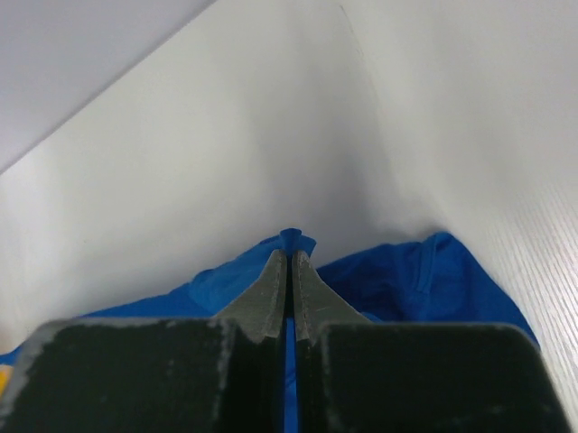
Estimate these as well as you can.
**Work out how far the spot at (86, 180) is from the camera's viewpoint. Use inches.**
20.0 inches

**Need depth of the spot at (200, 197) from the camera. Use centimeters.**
41.5 centimeters

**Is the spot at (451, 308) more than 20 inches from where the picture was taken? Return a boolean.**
false

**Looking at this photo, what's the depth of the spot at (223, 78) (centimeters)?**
40.3 centimeters

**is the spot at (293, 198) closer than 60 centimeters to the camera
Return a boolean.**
true

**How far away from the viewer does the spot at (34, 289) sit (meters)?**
0.563 meters

